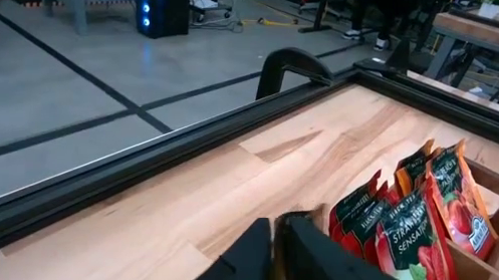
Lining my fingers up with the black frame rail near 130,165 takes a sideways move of 10.0 cm to the left.
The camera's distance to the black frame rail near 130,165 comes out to 23.7 cm.
